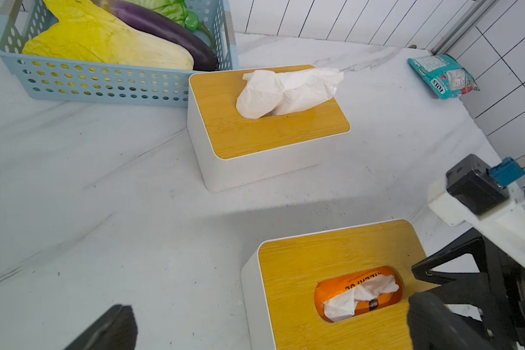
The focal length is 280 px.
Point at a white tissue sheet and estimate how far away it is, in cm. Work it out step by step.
Pixel: (282, 93)
Endpoints: (240, 94), (335, 92)
Size in the image = √((335 − 240)² + (94 − 92)²) = 95 px
True size ≈ 11.9 cm
Distance = focal length × true size ÷ size in the image = 280 × 11.9 ÷ 95 = 35.1 cm
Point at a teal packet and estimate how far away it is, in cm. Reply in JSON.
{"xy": [440, 71], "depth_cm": 68.8}
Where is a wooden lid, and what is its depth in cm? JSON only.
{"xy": [238, 135], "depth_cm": 34.5}
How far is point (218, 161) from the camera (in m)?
0.330
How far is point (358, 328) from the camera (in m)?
0.274
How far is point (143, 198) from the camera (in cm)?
36.7
